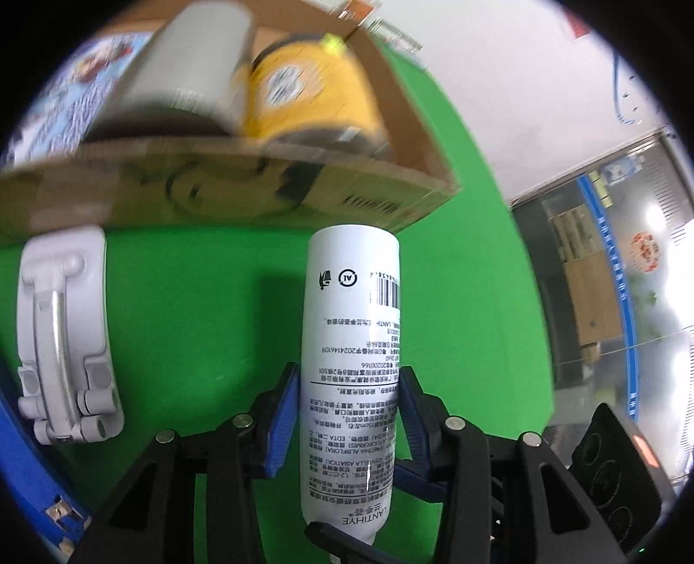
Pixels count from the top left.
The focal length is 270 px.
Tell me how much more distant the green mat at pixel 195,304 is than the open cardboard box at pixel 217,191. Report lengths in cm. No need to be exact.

by 2 centimeters

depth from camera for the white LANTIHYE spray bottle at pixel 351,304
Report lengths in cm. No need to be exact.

It's 10 centimeters away.

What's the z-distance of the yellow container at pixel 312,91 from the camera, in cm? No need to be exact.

Somewhere near 10 centimeters.

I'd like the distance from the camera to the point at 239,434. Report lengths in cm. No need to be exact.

Roughly 7 centimeters.

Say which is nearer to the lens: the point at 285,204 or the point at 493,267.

The point at 285,204, I think.

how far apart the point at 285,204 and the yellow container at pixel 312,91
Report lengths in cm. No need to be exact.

Roughly 6 centimeters.

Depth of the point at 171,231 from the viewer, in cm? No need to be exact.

Around 13 centimeters.

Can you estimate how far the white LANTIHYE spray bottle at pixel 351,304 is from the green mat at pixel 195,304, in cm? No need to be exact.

Around 9 centimeters, point to point.

